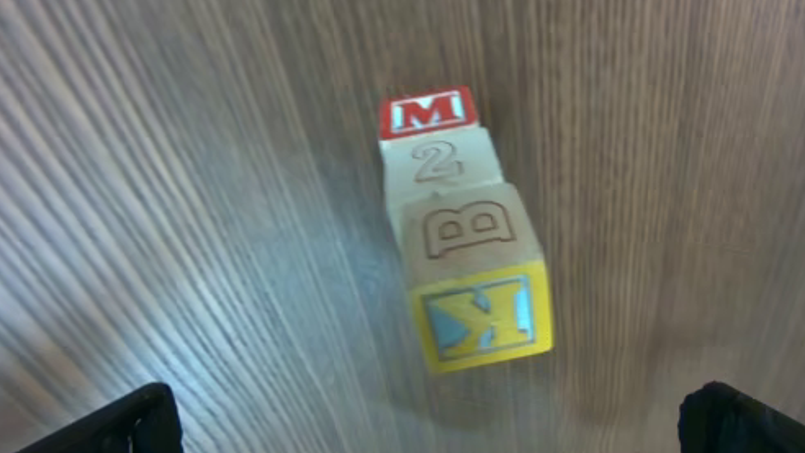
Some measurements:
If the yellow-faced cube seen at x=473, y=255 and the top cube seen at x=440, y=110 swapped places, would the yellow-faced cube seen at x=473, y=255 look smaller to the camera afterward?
Yes

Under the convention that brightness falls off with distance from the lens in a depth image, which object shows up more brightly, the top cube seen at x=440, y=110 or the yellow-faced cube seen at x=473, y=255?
The yellow-faced cube

